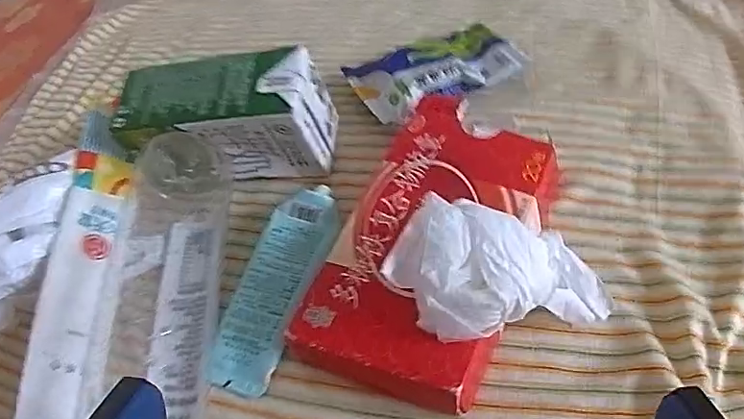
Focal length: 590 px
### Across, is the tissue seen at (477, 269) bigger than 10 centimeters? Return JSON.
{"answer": false}

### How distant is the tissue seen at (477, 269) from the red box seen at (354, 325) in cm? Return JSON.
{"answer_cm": 5.7}

